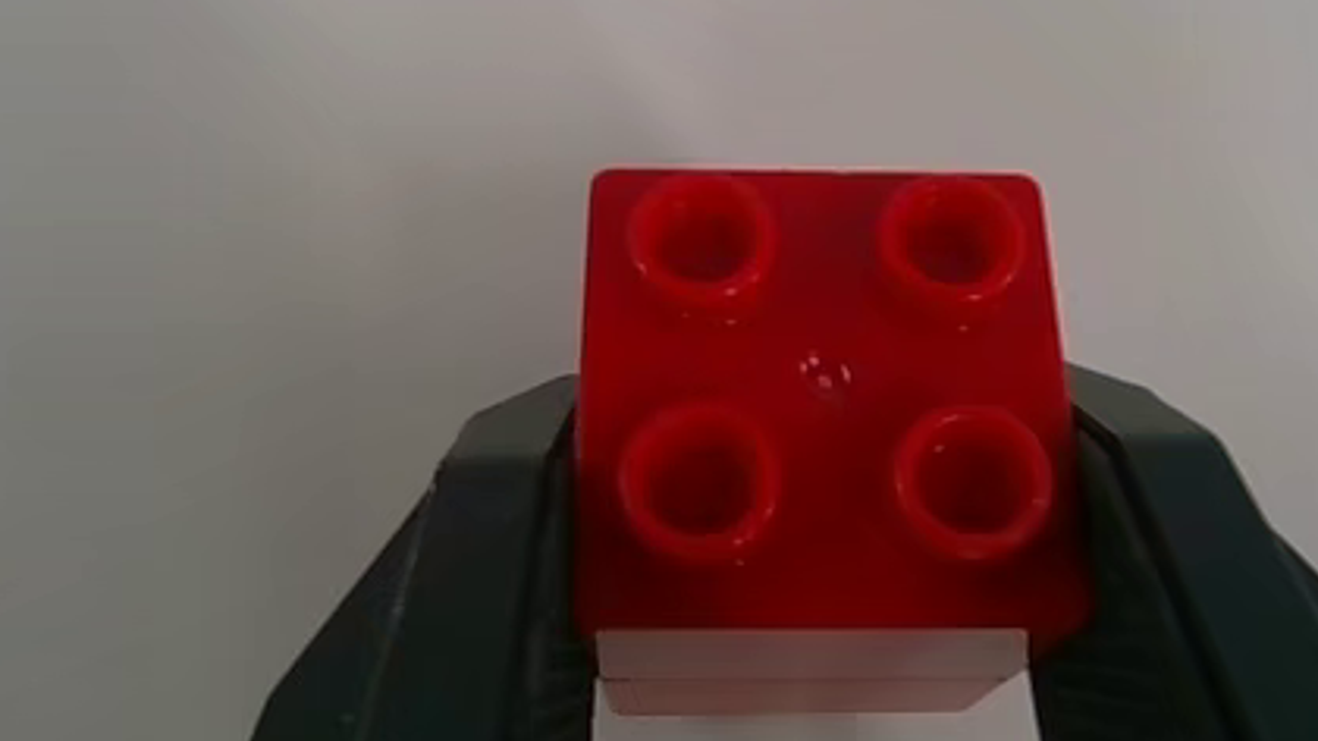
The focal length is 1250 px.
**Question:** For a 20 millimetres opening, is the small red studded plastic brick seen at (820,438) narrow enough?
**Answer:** Nope

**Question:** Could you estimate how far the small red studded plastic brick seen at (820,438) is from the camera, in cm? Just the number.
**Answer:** 7.8

